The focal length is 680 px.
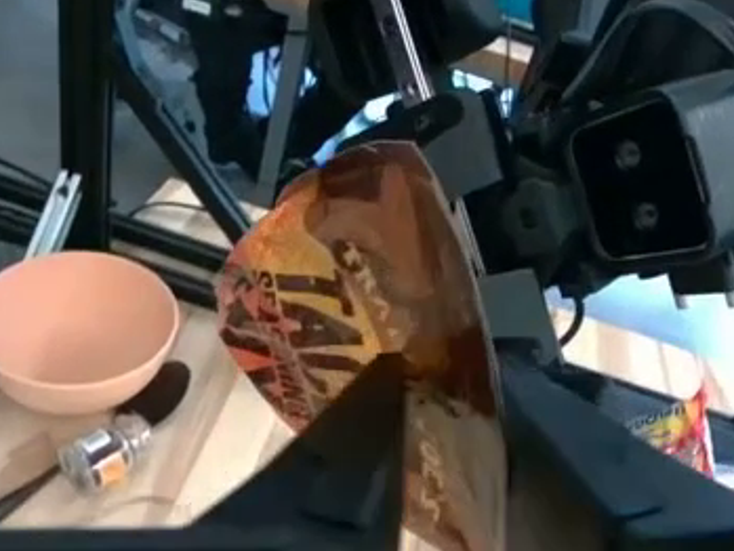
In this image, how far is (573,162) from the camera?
20.9 centimetres

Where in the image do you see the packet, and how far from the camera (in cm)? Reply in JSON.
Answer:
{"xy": [354, 310], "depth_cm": 11.5}

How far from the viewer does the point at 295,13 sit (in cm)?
156.8

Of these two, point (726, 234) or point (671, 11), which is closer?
point (726, 234)

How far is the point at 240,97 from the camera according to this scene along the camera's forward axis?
2020 mm

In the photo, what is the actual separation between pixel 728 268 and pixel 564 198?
0.165ft

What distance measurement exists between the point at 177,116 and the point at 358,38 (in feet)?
1.240

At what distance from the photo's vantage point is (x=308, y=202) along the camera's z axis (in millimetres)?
117

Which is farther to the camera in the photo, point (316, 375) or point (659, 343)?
point (659, 343)

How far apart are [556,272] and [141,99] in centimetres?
44.6

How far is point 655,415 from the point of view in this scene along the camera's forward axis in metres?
0.590

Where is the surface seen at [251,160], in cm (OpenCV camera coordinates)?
(-36.1, -36.0, 216.5)

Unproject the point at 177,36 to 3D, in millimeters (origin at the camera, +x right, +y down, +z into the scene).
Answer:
(-528, -668, 1928)

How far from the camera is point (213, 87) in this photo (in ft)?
6.634

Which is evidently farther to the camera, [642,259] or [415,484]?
[642,259]

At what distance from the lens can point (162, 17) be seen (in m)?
1.883

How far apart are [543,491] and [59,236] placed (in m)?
0.612

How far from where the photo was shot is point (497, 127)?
0.671 feet
